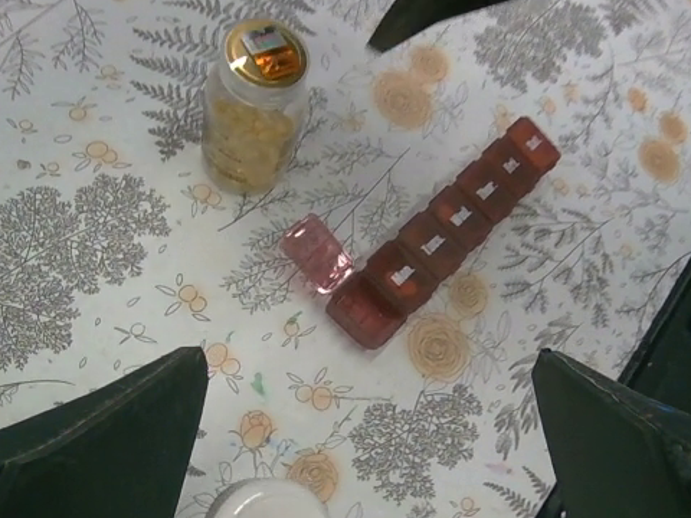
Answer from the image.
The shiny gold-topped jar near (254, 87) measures 4.9 centimeters across.
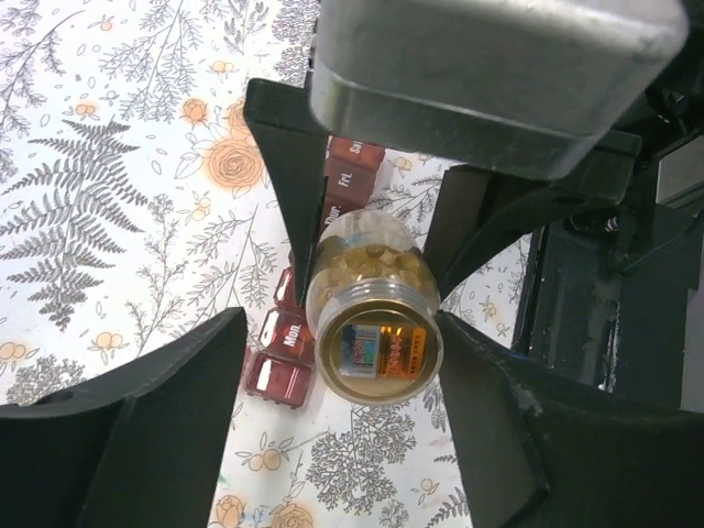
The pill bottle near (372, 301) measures 4.8 centimeters across.
